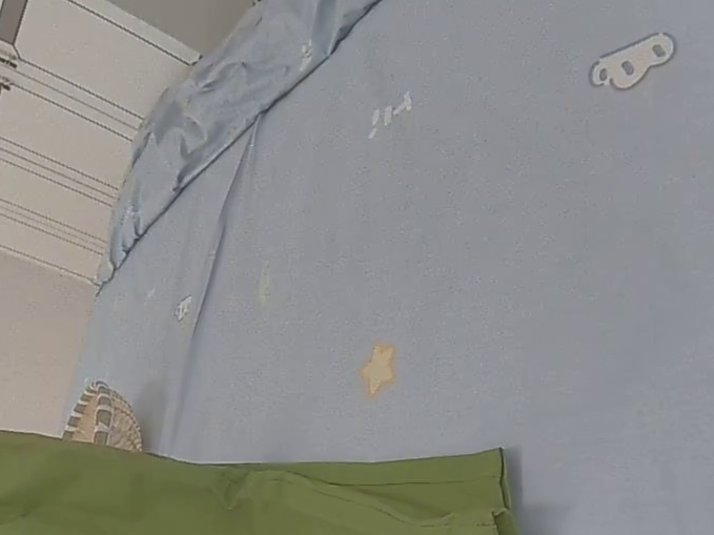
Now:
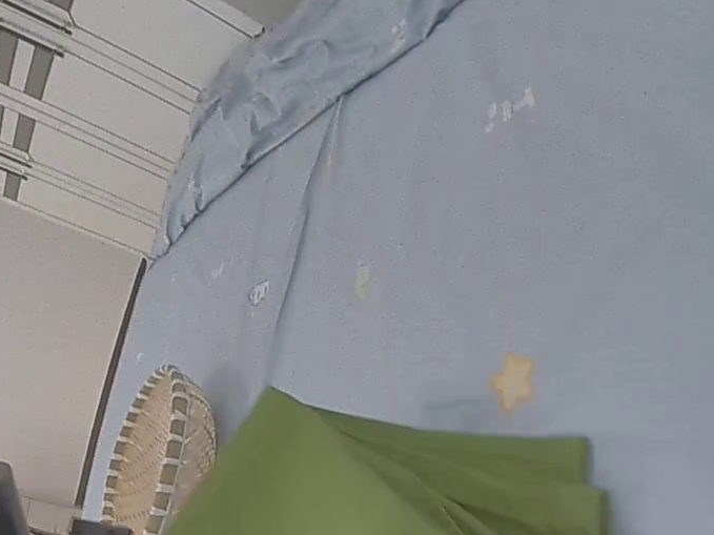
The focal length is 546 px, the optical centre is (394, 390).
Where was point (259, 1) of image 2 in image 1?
[197, 30]
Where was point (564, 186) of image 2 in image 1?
[428, 178]
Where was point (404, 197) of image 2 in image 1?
[301, 204]
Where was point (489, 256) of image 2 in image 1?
[365, 252]
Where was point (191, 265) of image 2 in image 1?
[130, 288]
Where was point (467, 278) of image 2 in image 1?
[346, 274]
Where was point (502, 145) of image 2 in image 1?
[381, 147]
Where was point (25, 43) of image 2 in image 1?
out of view
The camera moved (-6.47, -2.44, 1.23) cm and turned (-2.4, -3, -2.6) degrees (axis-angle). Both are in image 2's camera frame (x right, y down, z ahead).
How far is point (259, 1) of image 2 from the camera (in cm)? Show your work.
In image 1: (197, 30)
Lens distortion: too large to triangulate
Depth ~ 118.2 cm
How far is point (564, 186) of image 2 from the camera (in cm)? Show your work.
In image 1: (428, 178)
Lens distortion: too large to triangulate
Depth ~ 35.0 cm
